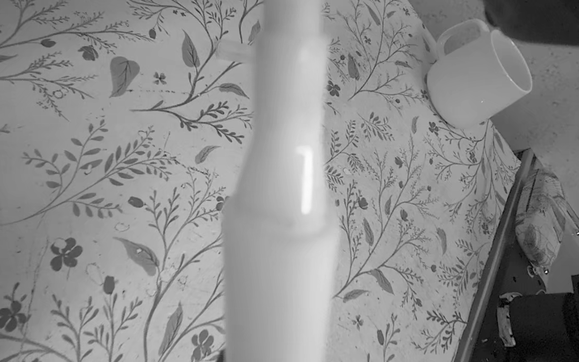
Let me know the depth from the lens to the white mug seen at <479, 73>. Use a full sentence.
The camera sees the white mug seen at <479, 73> at a depth of 42 cm.
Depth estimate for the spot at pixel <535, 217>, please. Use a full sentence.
The spot at pixel <535, 217> is at a depth of 46 cm.
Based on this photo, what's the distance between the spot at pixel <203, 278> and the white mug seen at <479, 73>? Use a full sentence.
The distance separating the spot at pixel <203, 278> and the white mug seen at <479, 73> is roughly 38 cm.
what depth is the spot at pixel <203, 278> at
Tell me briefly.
The depth of the spot at pixel <203, 278> is 23 cm.
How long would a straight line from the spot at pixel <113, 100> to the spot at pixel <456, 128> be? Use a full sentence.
The segment joining the spot at pixel <113, 100> and the spot at pixel <456, 128> has a length of 41 cm.
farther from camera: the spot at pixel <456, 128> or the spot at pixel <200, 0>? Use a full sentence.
Measured from the camera, the farther of the spot at pixel <456, 128> and the spot at pixel <200, 0> is the spot at pixel <456, 128>.
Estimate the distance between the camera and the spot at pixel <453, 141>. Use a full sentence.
In this image, the depth of the spot at pixel <453, 141> is roughly 45 cm.
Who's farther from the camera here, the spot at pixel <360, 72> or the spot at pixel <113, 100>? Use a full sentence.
Between the spot at pixel <360, 72> and the spot at pixel <113, 100>, the more distant from the lens is the spot at pixel <360, 72>.
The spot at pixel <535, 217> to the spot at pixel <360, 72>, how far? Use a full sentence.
The distance of the spot at pixel <535, 217> from the spot at pixel <360, 72> is about 29 cm.
